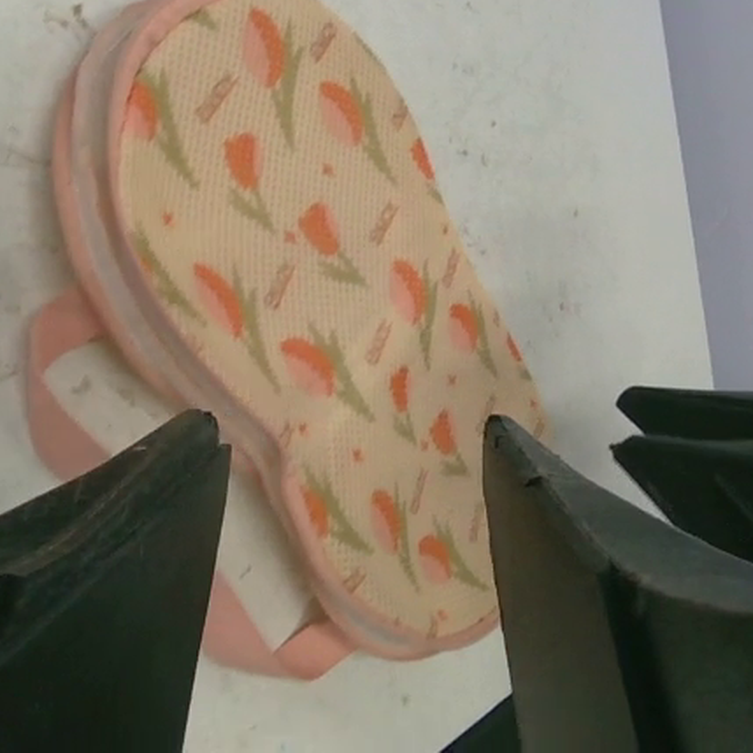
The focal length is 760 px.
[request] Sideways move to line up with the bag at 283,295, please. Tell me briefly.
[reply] For the bag: 3.3 cm to the left.
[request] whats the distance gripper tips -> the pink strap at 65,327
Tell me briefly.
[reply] The fingertips are 15.9 cm from the pink strap at 65,327.
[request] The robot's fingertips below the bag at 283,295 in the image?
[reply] Yes.
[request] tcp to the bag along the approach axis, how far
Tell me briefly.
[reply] Still 12.4 cm.
